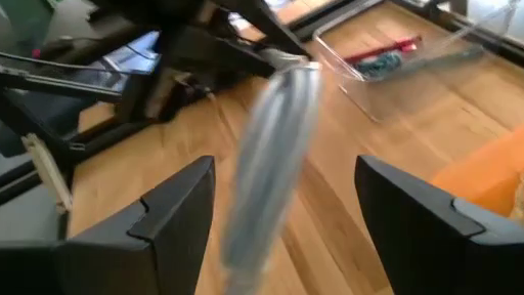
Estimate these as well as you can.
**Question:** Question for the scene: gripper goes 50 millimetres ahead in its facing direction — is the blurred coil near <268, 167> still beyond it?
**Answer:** no

